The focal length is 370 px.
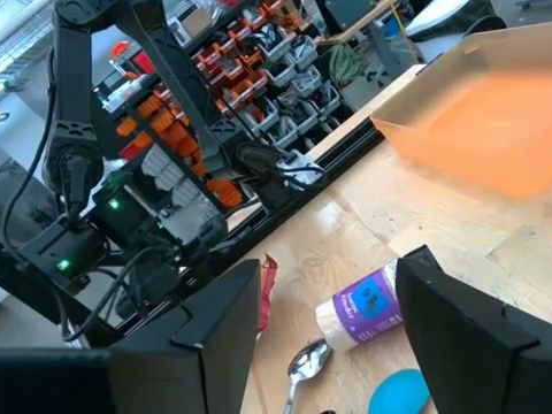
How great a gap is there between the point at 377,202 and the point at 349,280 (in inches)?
4.84

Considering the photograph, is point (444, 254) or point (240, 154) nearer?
point (444, 254)

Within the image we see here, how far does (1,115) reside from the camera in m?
4.31

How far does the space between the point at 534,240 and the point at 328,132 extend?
6.662 ft

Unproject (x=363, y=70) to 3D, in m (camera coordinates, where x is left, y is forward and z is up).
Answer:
(-0.908, 3.788, 1.401)

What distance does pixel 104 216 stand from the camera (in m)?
0.44

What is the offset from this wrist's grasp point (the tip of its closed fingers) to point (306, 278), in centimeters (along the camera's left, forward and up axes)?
(-2.2, 33.7, -6.7)

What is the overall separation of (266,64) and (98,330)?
1.80 m

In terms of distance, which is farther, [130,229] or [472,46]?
[472,46]

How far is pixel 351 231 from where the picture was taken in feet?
1.50

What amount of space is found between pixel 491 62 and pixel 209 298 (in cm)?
56.1

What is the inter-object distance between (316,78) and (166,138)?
1013mm

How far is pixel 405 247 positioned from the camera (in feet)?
1.23

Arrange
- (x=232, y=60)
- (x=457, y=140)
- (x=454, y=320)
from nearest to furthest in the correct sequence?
(x=454, y=320), (x=457, y=140), (x=232, y=60)

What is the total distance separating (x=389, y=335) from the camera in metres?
0.31

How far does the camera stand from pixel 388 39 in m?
2.42

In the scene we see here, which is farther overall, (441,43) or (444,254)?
(441,43)

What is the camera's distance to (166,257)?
437 millimetres

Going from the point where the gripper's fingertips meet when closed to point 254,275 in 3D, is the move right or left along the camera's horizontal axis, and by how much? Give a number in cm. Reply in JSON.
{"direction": "left", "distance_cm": 2.0}

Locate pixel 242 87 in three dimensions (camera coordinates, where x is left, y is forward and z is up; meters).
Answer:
(0.190, 2.120, 0.674)

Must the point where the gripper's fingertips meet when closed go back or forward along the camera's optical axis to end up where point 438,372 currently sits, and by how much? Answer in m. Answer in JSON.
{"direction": "back", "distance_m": 0.029}

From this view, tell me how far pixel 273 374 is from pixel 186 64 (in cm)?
41.4

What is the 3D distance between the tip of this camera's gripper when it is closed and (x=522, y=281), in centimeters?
23.6

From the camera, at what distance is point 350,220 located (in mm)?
481

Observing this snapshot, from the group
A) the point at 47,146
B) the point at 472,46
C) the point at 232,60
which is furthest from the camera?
the point at 232,60

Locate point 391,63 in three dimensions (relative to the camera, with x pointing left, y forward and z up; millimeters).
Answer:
(-786, 2487, 971)

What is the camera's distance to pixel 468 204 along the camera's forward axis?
36.4 centimetres
